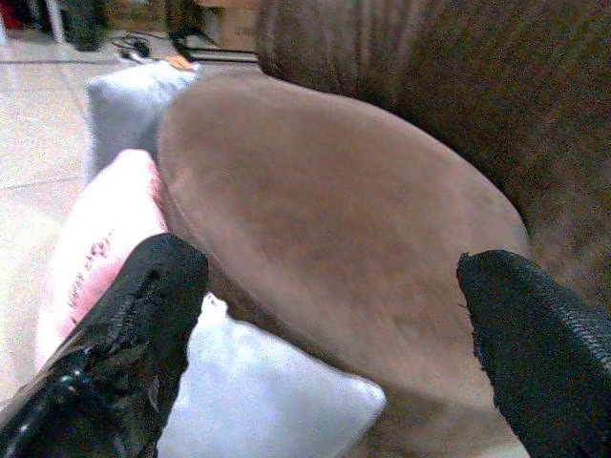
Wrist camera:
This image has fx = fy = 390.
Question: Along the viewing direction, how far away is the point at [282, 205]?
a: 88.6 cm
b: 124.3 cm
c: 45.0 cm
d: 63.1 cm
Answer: c

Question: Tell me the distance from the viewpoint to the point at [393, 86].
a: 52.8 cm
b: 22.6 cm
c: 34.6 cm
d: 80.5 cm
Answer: d

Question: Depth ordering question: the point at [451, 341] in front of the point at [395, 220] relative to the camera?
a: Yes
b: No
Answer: a

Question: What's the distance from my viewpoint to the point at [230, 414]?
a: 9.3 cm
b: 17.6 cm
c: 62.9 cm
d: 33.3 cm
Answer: d

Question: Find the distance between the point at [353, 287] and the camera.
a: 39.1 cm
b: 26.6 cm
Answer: a

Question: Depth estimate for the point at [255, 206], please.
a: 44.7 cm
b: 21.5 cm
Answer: a

